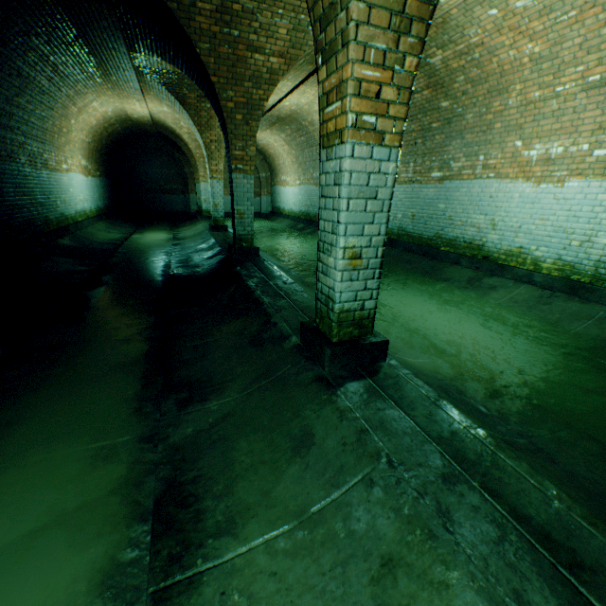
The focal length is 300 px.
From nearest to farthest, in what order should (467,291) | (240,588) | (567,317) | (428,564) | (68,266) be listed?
(428,564) < (240,588) < (567,317) < (467,291) < (68,266)

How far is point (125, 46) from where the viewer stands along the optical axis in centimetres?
643

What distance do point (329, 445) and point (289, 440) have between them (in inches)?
12.4

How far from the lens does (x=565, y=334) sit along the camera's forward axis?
4.40 metres

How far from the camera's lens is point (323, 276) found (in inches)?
107

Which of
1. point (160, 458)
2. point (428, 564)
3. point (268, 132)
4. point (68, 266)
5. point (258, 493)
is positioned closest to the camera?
point (428, 564)

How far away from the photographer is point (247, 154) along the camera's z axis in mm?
6434

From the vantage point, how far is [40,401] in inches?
113

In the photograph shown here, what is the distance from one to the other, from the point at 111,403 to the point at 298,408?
186cm

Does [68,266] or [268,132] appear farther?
[268,132]

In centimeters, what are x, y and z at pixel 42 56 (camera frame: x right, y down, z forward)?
(-555, -525, 645)

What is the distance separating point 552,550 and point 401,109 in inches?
104

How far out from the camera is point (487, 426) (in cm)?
225

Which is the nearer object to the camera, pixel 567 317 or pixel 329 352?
pixel 329 352

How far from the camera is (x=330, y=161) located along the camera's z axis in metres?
2.36

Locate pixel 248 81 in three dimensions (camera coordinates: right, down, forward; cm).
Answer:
(-102, -416, 570)

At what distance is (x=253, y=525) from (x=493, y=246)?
6880 mm

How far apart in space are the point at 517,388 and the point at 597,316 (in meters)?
2.53

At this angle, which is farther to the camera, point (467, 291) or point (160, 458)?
point (467, 291)

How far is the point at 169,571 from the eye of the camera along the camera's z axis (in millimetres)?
1521

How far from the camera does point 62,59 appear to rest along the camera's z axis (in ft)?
22.8

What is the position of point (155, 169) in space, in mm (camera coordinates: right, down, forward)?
(-9081, -8205, 18688)

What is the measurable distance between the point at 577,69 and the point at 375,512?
262 inches
